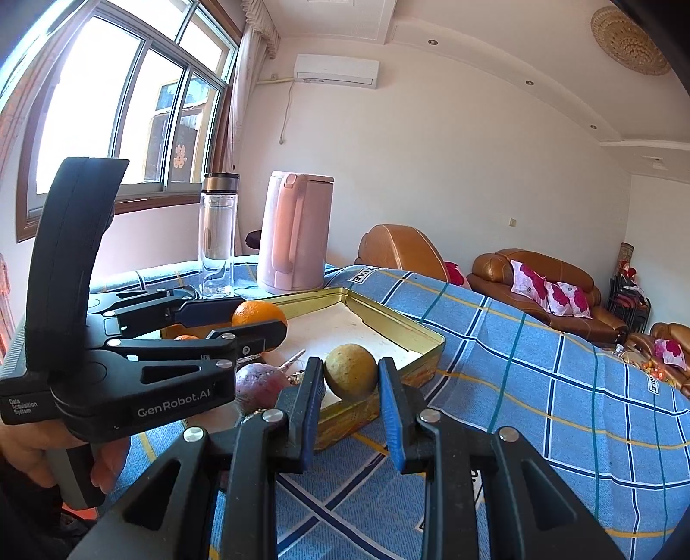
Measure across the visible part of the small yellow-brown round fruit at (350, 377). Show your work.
Real size ~ 2.6 cm
Opposite edges: (350, 343), (350, 401)
Size in the image = 401 - 343 = 58 px
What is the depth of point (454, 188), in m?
2.364
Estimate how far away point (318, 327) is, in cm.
37.6
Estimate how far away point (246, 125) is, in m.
2.118
